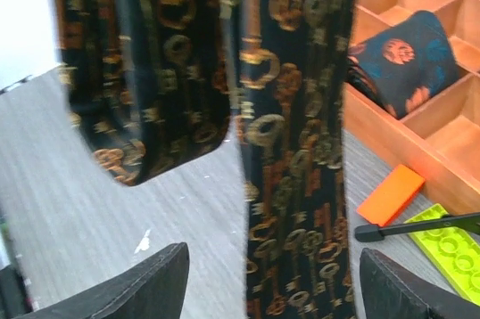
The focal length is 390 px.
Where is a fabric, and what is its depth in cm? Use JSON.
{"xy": [403, 67], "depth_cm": 29.7}
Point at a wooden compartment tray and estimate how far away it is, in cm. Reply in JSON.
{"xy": [477, 136], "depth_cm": 33.5}
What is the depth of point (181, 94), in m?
0.12
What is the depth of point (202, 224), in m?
0.33
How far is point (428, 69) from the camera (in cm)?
30.1
